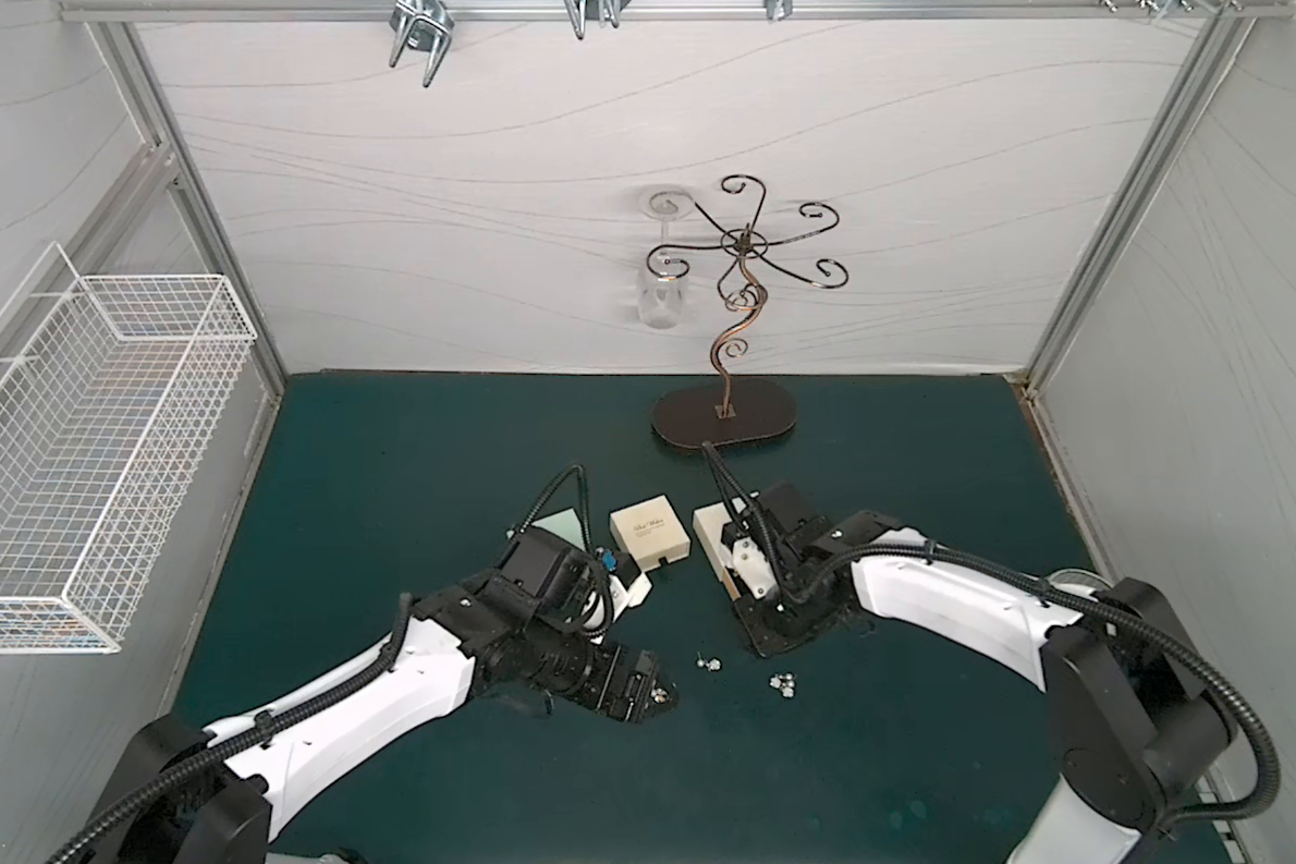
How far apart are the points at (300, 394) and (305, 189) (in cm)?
33.3
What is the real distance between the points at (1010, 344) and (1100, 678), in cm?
86.8
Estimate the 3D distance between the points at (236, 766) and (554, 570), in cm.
28.4
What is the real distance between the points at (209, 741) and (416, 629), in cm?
16.4
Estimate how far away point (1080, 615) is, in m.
0.506
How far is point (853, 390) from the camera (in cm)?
121.1
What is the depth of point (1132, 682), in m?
0.530
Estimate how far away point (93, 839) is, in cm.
37.9
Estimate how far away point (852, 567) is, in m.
0.649
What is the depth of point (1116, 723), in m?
0.472
